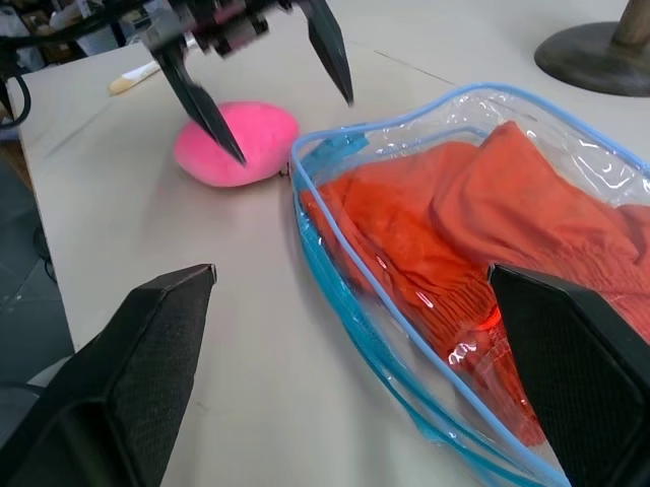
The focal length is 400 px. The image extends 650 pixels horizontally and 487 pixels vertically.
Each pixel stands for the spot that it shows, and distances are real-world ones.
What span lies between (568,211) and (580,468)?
0.553 feet

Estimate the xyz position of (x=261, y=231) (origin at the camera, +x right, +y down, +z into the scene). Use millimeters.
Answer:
(-38, -7, 264)

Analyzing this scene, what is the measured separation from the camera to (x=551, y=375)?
0.07 meters

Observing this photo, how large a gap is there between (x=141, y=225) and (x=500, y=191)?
0.761 ft

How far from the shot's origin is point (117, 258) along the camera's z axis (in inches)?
10.29

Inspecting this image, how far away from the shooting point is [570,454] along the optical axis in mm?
70

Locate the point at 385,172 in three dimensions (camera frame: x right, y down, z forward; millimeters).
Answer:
(41, -43, 250)

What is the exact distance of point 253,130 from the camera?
276mm

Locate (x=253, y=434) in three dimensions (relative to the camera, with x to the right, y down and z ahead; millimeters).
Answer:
(-30, 86, 178)

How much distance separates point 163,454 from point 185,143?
0.24 m

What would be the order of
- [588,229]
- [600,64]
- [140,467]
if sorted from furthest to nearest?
[600,64] → [588,229] → [140,467]

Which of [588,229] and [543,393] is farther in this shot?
[588,229]

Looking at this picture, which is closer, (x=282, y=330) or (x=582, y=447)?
(x=582, y=447)

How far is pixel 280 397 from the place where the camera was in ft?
0.62

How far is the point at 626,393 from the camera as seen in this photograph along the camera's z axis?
0.06 meters

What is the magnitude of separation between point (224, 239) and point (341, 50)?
0.14 m

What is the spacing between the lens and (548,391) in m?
0.08

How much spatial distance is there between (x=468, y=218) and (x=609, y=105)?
8.82 inches

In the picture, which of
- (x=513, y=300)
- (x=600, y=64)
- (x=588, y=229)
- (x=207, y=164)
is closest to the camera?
(x=513, y=300)

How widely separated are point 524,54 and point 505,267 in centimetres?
40.0

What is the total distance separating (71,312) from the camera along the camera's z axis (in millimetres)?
235

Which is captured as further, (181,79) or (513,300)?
(181,79)

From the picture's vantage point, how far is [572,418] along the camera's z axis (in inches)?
2.73
